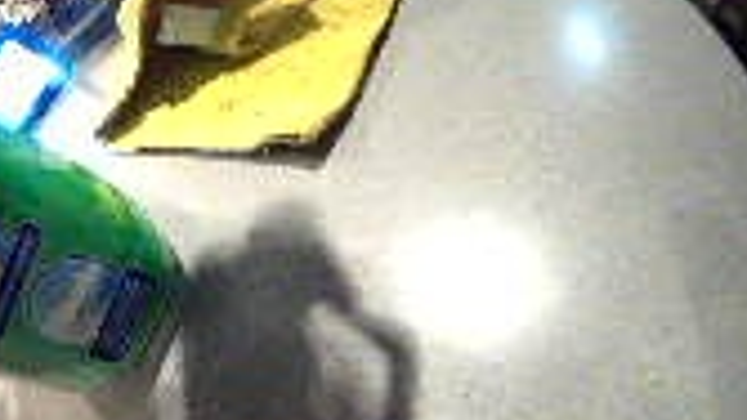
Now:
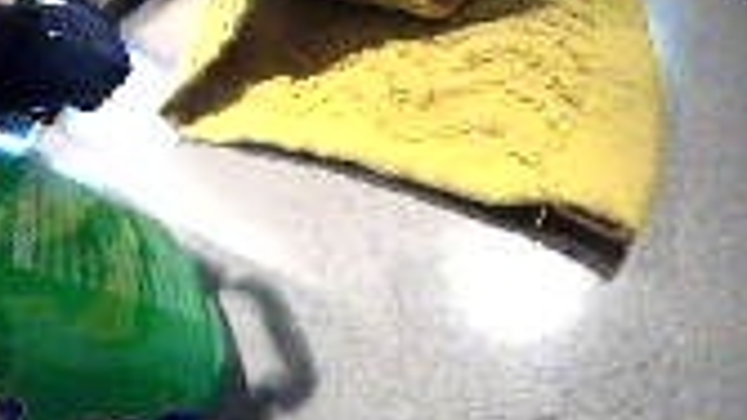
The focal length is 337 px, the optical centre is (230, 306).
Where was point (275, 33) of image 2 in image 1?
[158, 78]
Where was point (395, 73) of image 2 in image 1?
[222, 92]
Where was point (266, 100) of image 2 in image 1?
[155, 121]
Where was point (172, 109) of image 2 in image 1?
[101, 132]
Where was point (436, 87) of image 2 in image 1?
[239, 95]
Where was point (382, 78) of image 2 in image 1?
[215, 96]
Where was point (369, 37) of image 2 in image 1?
[211, 73]
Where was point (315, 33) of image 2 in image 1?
[184, 75]
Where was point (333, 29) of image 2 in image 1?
[193, 71]
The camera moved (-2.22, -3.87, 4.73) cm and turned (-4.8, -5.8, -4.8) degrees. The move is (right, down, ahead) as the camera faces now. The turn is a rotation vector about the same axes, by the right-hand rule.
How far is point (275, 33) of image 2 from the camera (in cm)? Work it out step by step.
Match in image 1: (158, 78)
Lens distortion: too large to triangulate
Depth: about 8.3 cm
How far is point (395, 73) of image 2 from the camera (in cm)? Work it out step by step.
Match in image 1: (222, 92)
Lens distortion: too large to triangulate
Depth: about 6.2 cm
